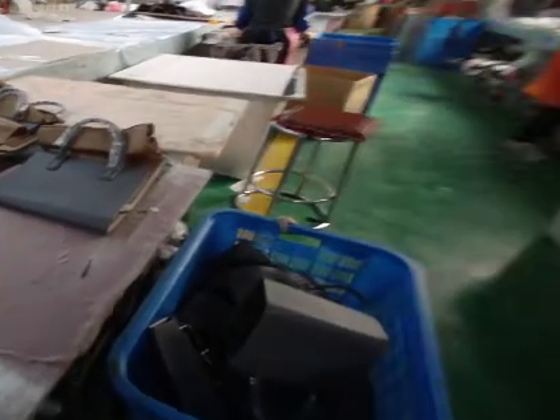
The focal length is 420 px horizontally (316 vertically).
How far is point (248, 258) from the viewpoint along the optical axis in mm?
1322

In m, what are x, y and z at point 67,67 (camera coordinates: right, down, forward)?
(-0.837, -0.791, 1.529)

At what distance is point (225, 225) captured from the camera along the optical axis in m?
1.259

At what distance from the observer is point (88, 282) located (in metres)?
0.459

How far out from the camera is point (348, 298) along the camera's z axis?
4.616 ft

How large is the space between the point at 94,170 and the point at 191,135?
12.63 inches

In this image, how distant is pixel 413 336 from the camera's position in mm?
1099

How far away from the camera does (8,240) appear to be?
0.475m

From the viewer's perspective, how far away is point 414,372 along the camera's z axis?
40.19 inches

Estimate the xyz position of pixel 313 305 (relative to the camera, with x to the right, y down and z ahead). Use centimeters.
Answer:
(4.8, 23.9, 96.2)

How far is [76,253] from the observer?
19.47 inches

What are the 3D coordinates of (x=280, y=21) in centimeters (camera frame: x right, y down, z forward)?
(5.6, -164.7, 279.2)

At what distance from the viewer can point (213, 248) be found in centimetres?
129.2

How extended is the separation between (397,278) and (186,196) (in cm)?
72.4
